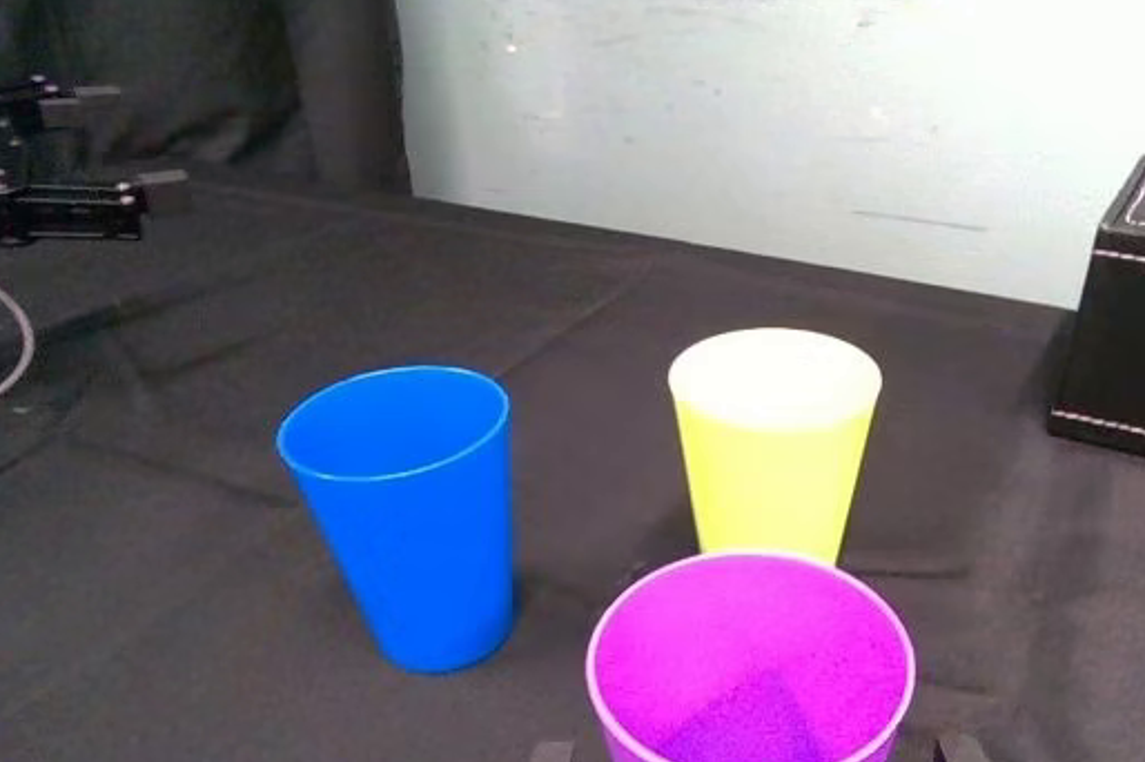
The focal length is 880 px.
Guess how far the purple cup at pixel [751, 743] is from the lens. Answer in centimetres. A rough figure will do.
22
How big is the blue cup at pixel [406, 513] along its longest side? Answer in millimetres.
94
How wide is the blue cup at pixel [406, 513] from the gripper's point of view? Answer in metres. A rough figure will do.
0.05
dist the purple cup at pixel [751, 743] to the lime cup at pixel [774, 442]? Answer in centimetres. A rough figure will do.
8
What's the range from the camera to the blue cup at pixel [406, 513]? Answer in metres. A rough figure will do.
0.23
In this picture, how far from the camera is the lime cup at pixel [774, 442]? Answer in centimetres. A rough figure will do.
24
